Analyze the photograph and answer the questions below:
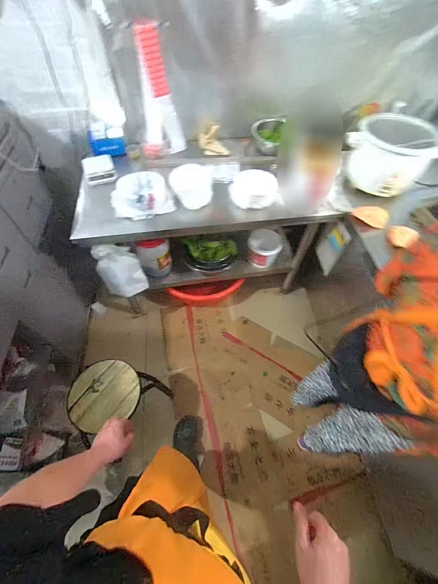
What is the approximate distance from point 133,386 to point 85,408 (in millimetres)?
188

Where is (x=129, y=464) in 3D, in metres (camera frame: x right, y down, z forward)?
(-0.423, 0.819, 1.230)

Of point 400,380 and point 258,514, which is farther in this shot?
point 258,514

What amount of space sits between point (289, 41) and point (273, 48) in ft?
0.228

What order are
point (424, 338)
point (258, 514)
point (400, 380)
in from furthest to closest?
point (258, 514)
point (400, 380)
point (424, 338)

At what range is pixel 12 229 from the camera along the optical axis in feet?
3.288

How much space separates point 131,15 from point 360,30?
882mm

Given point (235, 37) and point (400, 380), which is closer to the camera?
point (400, 380)

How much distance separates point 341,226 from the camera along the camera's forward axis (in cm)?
121.1

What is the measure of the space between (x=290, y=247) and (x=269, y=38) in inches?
40.66

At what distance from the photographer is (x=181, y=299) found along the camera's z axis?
1.729m

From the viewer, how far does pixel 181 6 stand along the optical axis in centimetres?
97.6

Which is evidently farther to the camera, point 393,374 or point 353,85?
point 353,85

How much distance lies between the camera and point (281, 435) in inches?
51.97

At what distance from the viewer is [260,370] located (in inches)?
60.27

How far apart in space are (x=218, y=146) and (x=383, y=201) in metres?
0.810

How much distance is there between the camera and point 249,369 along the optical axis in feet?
5.017

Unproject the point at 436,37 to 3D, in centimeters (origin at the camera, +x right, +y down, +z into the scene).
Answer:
(89.8, -105.2, 107.1)

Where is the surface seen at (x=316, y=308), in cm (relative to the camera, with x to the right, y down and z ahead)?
(61.9, 10.4, 164.5)

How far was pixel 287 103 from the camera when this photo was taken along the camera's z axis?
4.158 ft

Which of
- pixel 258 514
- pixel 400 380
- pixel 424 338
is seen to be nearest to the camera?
pixel 424 338

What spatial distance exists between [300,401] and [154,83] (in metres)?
1.644

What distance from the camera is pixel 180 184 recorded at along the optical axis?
110.5cm
